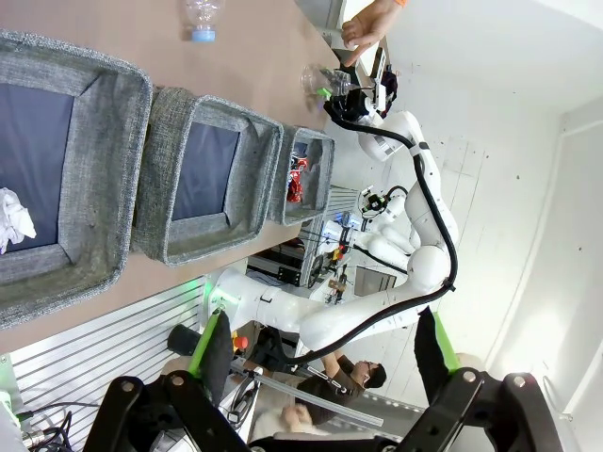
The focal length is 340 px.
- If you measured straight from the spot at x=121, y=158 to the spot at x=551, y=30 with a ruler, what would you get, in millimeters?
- Around 2860 mm.
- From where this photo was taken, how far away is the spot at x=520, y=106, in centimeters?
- Around 336.3 cm.
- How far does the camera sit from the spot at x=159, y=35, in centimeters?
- Around 35.9 cm.
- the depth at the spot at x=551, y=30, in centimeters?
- Around 172.8 cm.
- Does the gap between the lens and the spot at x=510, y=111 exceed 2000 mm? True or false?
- True.
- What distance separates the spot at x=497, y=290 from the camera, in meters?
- Around 3.573 m.
